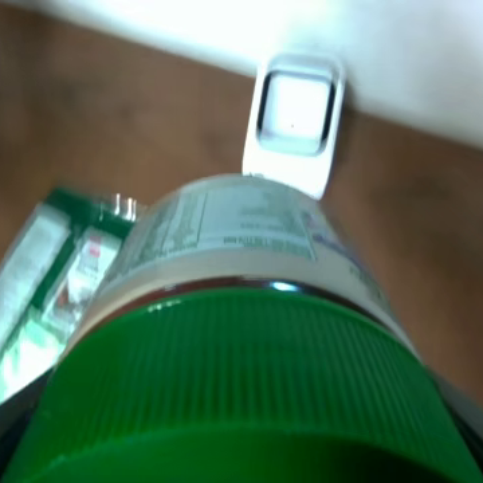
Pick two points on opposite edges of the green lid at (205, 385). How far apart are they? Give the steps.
Real span ≈ 6.0 cm
Edge pixels: (47, 386), (432, 384)
Span in pixels = √((432 − 47)² + (386 − 384)²) = 385 px
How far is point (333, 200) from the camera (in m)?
0.489
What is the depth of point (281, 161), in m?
0.440
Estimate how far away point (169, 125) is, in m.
0.525
